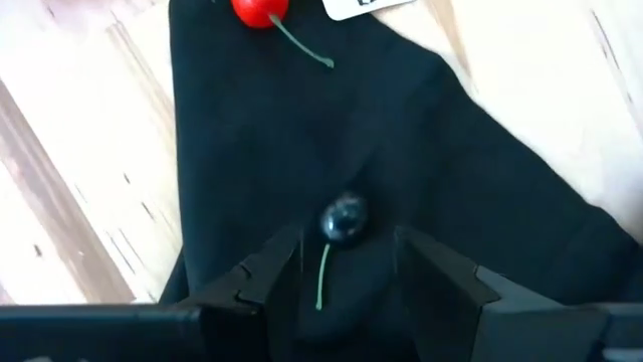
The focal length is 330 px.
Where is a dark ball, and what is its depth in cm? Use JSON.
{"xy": [345, 215], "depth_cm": 13.5}
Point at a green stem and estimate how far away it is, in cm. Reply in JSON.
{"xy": [327, 60], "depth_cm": 14.8}
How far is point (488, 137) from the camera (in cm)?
15.7
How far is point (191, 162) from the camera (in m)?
0.13
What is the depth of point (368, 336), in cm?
13.8
